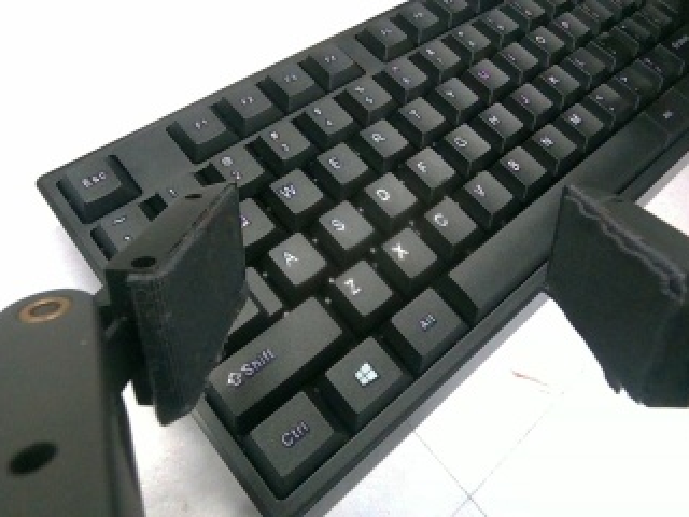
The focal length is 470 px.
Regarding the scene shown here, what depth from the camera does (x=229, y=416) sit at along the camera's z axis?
0.395ft

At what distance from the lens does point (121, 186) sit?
0.481ft

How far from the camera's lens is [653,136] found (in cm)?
17.7

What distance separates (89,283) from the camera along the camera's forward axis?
0.503 ft

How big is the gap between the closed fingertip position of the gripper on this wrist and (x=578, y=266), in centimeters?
4.1

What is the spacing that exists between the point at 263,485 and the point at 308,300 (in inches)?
1.93

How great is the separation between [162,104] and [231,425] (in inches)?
5.26

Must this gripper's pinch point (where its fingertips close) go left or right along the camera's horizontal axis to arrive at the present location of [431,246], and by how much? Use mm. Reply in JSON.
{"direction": "right", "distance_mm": 19}

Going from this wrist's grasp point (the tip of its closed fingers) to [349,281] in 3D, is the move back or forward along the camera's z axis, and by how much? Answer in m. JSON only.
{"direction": "forward", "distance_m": 0.031}

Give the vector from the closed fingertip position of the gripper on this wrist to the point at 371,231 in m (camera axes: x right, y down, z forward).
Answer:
(-0.001, -0.004, 0.038)

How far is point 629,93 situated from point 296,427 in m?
0.18

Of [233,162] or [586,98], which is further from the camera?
[586,98]

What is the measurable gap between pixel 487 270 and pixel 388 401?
51 millimetres

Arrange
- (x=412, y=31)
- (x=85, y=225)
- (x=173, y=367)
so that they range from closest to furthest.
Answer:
1. (x=173, y=367)
2. (x=85, y=225)
3. (x=412, y=31)

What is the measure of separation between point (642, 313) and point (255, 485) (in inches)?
3.72

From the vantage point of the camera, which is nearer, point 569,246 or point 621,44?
point 569,246

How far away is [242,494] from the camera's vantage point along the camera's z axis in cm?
12.7

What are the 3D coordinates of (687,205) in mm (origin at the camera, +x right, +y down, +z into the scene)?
(143, -22, 186)

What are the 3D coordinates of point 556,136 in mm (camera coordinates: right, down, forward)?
(80, -46, 171)

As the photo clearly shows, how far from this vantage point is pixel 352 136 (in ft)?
0.55

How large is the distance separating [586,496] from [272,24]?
0.738ft

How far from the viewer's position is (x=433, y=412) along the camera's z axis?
140 mm

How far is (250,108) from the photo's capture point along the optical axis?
0.16m

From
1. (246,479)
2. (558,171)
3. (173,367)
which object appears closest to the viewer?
(173,367)

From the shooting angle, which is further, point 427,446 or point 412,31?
point 412,31

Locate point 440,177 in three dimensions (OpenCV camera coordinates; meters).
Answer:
(0.033, -0.027, 0.157)

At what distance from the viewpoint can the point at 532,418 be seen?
141mm
